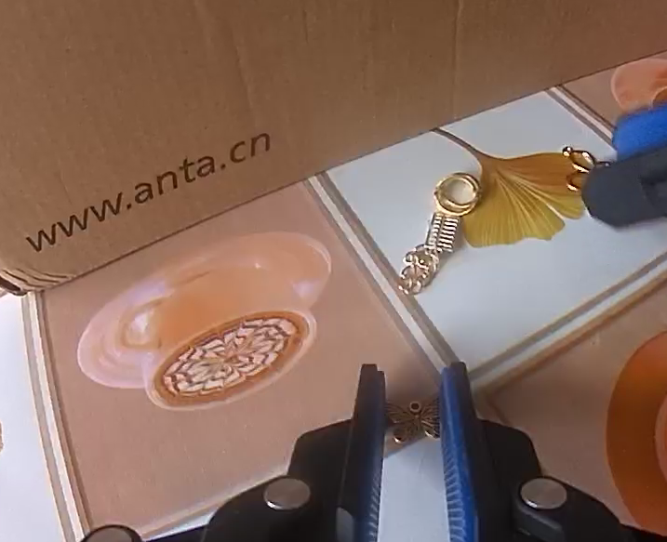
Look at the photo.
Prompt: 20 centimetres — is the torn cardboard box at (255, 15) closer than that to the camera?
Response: Yes

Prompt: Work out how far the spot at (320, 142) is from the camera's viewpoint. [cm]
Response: ~16.9 centimetres

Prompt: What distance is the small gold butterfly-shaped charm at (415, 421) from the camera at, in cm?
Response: ~12.7 centimetres

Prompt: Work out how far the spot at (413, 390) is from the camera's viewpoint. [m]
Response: ~0.132 metres

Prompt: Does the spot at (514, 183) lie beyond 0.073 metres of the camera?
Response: Yes

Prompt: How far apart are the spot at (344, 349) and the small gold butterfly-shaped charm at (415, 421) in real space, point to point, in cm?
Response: ~2.6 centimetres

